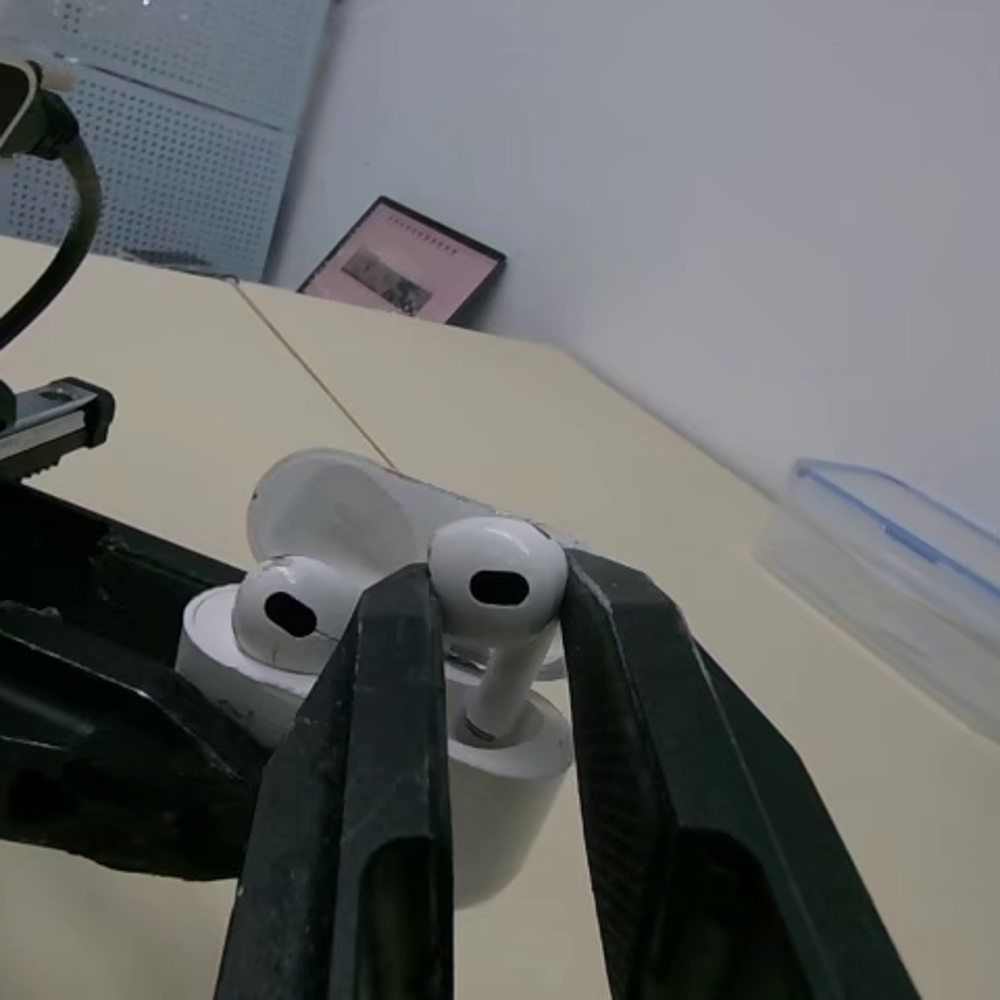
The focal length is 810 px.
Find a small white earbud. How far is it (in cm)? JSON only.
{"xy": [296, 603], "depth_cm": 9.8}
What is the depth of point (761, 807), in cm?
6.1
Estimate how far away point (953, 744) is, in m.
0.443
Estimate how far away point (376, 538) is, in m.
0.112
